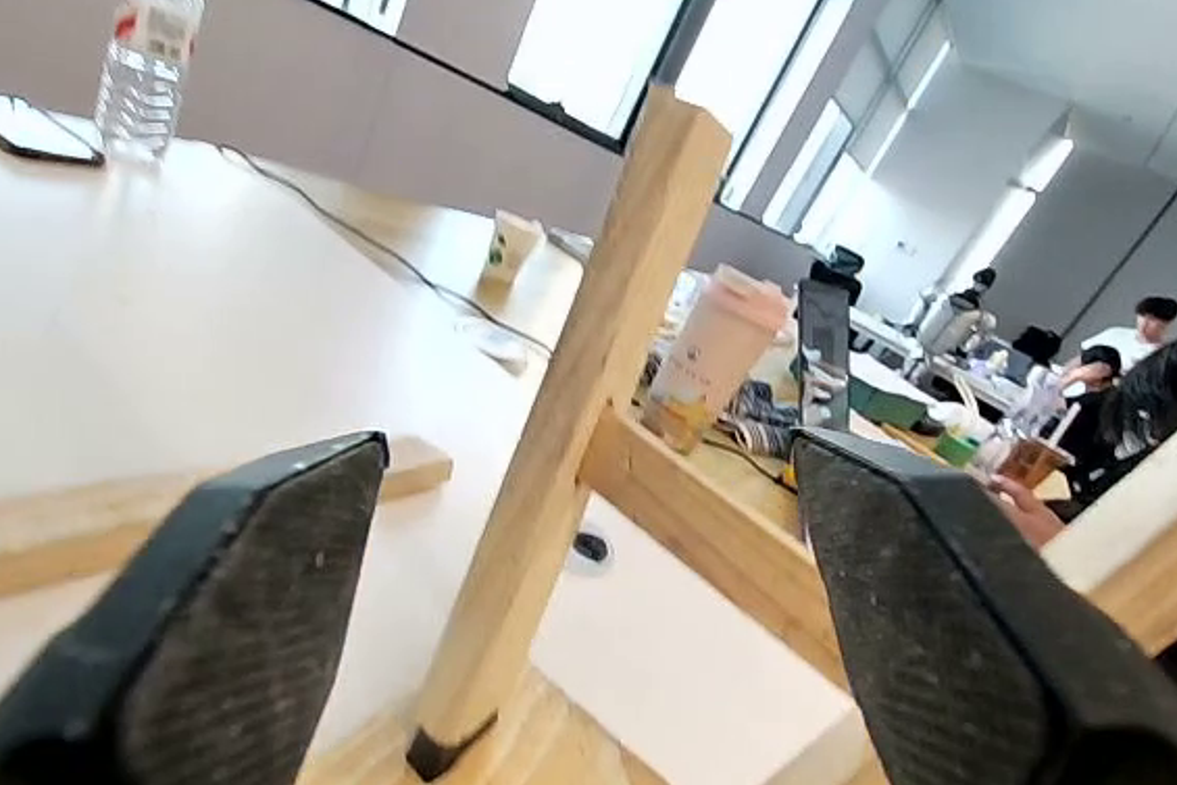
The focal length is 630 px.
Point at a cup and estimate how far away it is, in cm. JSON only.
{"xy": [719, 357], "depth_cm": 58.4}
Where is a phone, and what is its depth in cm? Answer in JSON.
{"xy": [21, 119], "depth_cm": 59.1}
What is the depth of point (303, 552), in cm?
7.5
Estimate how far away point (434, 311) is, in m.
0.702
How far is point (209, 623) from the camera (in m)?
0.059
